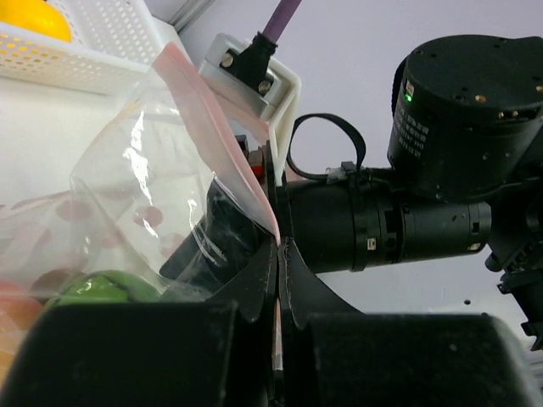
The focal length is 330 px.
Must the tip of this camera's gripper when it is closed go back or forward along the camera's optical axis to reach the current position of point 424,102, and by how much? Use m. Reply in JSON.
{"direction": "back", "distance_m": 0.024}

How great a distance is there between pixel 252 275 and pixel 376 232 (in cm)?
9.3

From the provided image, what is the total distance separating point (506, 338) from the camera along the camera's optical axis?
3.2cm

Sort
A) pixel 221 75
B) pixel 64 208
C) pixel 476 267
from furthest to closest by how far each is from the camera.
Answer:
pixel 476 267, pixel 64 208, pixel 221 75

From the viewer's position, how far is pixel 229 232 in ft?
0.498

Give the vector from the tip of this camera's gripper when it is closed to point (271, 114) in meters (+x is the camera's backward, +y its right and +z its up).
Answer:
(-0.006, -0.003, 0.061)

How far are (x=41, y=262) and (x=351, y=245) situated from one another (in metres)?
0.280

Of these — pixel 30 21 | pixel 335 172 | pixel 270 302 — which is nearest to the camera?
pixel 270 302

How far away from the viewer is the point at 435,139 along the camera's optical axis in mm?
131

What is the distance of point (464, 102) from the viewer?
0.117m

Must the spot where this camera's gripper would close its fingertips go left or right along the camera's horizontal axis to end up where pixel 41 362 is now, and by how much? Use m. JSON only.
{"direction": "left", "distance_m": 0.023}

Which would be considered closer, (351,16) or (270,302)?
(270,302)

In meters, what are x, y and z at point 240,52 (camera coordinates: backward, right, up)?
(-0.146, -0.016, 0.067)

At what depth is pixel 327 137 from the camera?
0.703 meters

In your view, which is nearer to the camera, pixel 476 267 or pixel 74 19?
pixel 74 19

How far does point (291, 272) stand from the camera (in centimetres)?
10.3

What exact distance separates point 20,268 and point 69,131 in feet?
0.660

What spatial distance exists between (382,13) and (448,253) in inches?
23.89

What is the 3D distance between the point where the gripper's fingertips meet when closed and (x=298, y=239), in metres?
0.024

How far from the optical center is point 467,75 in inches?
4.91

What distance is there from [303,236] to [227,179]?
0.167 ft

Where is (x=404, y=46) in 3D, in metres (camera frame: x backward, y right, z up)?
(-0.619, 0.242, 0.298)

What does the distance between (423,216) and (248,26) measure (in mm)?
725

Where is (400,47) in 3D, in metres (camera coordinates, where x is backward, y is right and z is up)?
(-0.623, 0.236, 0.296)

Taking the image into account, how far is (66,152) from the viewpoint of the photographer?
1.303 ft

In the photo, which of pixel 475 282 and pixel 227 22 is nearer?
pixel 475 282

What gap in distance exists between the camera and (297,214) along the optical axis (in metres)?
0.173
